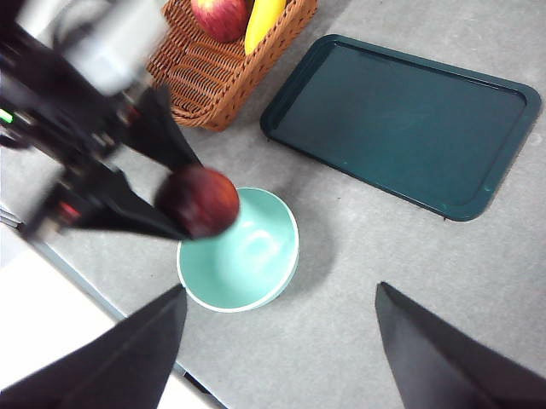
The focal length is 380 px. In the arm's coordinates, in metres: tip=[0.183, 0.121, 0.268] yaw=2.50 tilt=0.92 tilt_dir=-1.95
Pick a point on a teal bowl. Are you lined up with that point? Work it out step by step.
Teal bowl: pixel (243, 256)
Going straight down, the gripper lands at: (371, 373)
Offset right in the picture ≈ -0.120 m
Offset up in the picture ≈ 0.115 m
Picture right, in the arm's axes = (cos(yaw), sin(yaw)) = (cos(2.50), sin(2.50)) = (-0.801, 0.598)
Picture up, in the arm's axes = (-sin(yaw), cos(yaw)) = (-0.598, -0.801)
Move = offset right × picture right + offset up × picture up = -0.120 × (-0.801, 0.598) + 0.115 × (-0.598, -0.801) = (0.027, -0.164) m
Goal = tip + move = (0.183, 0.121) + (0.027, -0.164) = (0.210, -0.043) m
Length of the move = √(0.027² + (-0.164)²) = 0.166 m
Lined up (within 0.02 m)? 0.166 ≥ 0.02, so no
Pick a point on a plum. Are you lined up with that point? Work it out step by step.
Plum: pixel (200, 200)
Going straight down, the gripper lands at: (371, 373)
Offset right in the picture ≈ -0.086 m
Offset up in the picture ≈ 0.095 m
Picture right, in the arm's axes = (cos(yaw), sin(yaw)) = (cos(2.50), sin(2.50)) = (-0.801, 0.598)
Picture up, in the arm's axes = (-sin(yaw), cos(yaw)) = (-0.598, -0.801)
Move = offset right × picture right + offset up × picture up = -0.086 × (-0.801, 0.598) + 0.095 × (-0.598, -0.801) = (0.012, -0.128) m
Goal = tip + move = (0.183, 0.121) + (0.012, -0.128) = (0.195, -0.007) m
Length of the move = √(0.012² + (-0.128)²) = 0.129 m
Lined up (within 0.02 m)? 0.129 ≥ 0.02, so no
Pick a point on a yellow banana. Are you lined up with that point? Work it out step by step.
Yellow banana: pixel (262, 20)
Going straight down, the gripper lands at: (371, 373)
Offset right in the picture ≈ -0.080 m
Offset up in the picture ≈ 0.391 m
Picture right, in the arm's axes = (cos(yaw), sin(yaw)) = (cos(2.50), sin(2.50)) = (-0.801, 0.598)
Picture up, in the arm's axes = (-sin(yaw), cos(yaw)) = (-0.598, -0.801)
Move = offset right × picture right + offset up × picture up = -0.080 × (-0.801, 0.598) + 0.391 × (-0.598, -0.801) = (-0.170, -0.361) m
Goal = tip + move = (0.183, 0.121) + (-0.170, -0.361) = (0.013, -0.240) m
Length of the move = √((-0.170)² + (-0.361)²) = 0.399 m
Lined up (within 0.02 m)? 0.399 ≥ 0.02, so no
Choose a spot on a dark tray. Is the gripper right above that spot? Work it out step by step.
Dark tray: pixel (402, 118)
Going straight down, the gripper lands at: (371, 373)
Offset right in the picture ≈ 0.061 m
Offset up in the picture ≈ 0.250 m
Picture right, in the arm's axes = (cos(yaw), sin(yaw)) = (cos(2.50), sin(2.50)) = (-0.801, 0.598)
Picture up, in the arm's axes = (-sin(yaw), cos(yaw)) = (-0.598, -0.801)
Move = offset right × picture right + offset up × picture up = 0.061 × (-0.801, 0.598) + 0.250 × (-0.598, -0.801) = (-0.198, -0.164) m
Goal = tip + move = (0.183, 0.121) + (-0.198, -0.164) = (-0.015, -0.043) m
Length of the move = √((-0.198)² + (-0.164)²) = 0.257 m
Lined up (within 0.02 m)? 0.257 ≥ 0.02, so no
